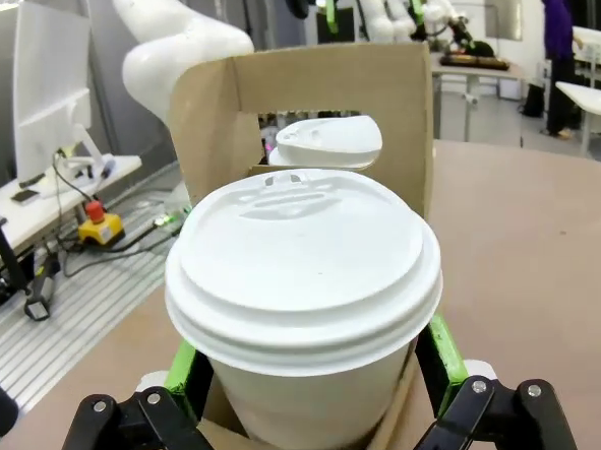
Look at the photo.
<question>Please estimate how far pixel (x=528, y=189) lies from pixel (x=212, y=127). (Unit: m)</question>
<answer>Approx. 0.503 m</answer>
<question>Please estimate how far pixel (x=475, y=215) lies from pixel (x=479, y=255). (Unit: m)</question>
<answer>Approx. 0.090 m</answer>
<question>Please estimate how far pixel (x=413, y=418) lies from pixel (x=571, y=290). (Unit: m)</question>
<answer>Approx. 0.216 m</answer>
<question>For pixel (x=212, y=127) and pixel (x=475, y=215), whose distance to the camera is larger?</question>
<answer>Pixel (x=475, y=215)</answer>
